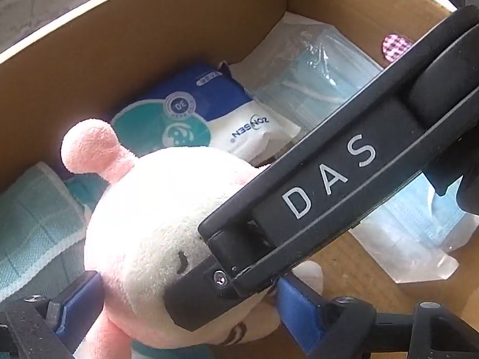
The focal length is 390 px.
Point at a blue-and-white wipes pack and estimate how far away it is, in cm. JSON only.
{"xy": [199, 107], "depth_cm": 23.2}
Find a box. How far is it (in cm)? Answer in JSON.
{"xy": [214, 3], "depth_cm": 23.5}
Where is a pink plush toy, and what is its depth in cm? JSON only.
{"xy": [142, 240], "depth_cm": 13.9}
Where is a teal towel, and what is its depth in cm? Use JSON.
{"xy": [31, 231], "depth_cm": 19.3}
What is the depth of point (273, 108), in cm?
26.1
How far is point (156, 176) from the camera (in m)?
0.151
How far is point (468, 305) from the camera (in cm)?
18.7
